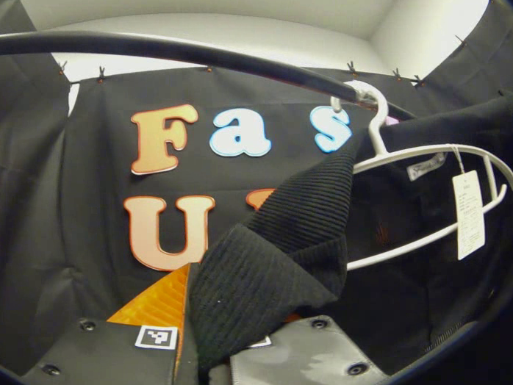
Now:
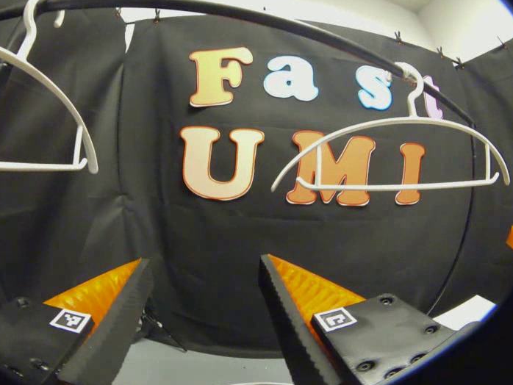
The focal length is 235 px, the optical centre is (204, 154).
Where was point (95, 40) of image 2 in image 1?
[34, 101]
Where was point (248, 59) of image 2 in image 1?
[193, 117]
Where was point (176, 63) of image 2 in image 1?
[118, 127]
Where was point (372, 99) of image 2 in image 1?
[332, 142]
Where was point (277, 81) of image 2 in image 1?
[225, 139]
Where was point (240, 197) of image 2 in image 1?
[193, 267]
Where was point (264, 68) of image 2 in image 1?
[211, 125]
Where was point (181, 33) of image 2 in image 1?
[123, 93]
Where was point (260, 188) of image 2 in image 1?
[211, 253]
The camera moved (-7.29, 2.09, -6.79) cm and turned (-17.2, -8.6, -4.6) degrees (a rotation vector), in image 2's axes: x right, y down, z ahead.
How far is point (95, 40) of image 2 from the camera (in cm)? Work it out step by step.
In image 1: (34, 101)
Lens distortion: too large to triangulate
Estimated depth ≈ 73.1 cm
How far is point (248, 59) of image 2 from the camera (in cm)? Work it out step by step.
In image 1: (193, 117)
Lens distortion: too large to triangulate
Estimated depth ≈ 87.0 cm
